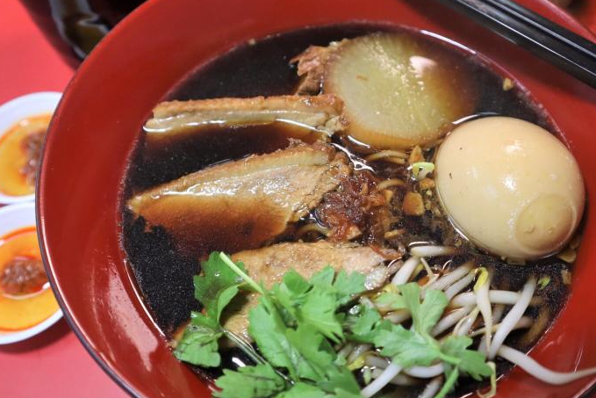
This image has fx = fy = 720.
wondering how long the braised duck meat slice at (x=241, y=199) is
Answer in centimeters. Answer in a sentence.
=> The maximum extent of the braised duck meat slice at (x=241, y=199) is roughly 7.6 centimeters.
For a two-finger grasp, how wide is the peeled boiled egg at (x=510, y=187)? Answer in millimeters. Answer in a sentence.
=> The real width of the peeled boiled egg at (x=510, y=187) is roughly 45 millimeters.
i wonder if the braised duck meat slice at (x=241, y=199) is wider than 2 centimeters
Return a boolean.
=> true
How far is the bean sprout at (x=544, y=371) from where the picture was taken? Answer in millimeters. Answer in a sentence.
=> Measured from the camera, the bean sprout at (x=544, y=371) is 222 millimeters away.
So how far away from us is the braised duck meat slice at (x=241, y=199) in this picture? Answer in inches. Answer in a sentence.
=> The distance from the camera to the braised duck meat slice at (x=241, y=199) is 10.5 inches.
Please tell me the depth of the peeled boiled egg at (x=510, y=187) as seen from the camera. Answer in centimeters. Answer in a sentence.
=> The distance between the lens and the peeled boiled egg at (x=510, y=187) is 24.2 centimeters.
